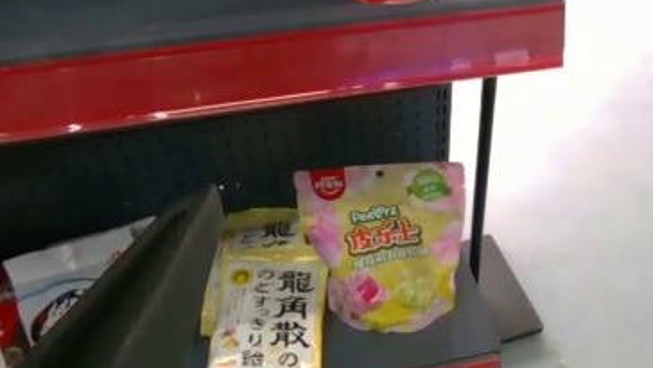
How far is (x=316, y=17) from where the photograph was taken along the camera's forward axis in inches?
14.11

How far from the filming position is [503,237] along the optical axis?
1.477 metres

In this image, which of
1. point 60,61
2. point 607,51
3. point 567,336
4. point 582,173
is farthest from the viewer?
point 607,51

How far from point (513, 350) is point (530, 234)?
36.1 centimetres

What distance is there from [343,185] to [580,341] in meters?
0.895

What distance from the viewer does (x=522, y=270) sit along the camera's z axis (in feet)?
4.558

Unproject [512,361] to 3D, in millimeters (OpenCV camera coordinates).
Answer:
(398, 380, 1208)

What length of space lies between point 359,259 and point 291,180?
225 mm

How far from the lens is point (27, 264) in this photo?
0.732 meters

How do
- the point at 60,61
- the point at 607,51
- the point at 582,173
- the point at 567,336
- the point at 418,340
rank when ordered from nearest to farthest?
the point at 60,61, the point at 418,340, the point at 567,336, the point at 582,173, the point at 607,51

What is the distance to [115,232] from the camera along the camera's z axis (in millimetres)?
766

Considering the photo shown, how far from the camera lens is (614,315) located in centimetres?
127.0

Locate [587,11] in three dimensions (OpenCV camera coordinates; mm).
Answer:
(1016, -668, 2245)

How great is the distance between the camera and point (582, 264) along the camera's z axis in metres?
1.387

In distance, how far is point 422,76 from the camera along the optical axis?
14.49 inches

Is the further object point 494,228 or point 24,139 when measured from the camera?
point 494,228

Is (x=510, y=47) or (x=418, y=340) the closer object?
(x=510, y=47)

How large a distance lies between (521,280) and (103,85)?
120.4 cm

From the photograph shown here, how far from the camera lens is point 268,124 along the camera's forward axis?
0.769m

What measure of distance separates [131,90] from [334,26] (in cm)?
12.1

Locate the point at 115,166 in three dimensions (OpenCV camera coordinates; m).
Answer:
(-0.254, -0.020, 0.774)

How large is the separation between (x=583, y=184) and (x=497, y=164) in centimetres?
24.7

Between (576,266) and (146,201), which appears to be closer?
(146,201)
